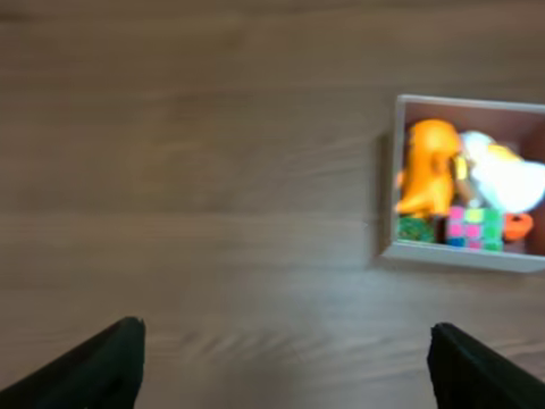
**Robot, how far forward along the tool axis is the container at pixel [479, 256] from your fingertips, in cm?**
approximately 27.8cm

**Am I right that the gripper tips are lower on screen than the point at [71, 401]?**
no

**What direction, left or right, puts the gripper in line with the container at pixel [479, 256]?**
right

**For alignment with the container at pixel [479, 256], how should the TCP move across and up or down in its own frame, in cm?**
21.4cm right and 16.1cm down

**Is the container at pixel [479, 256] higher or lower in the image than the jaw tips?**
higher

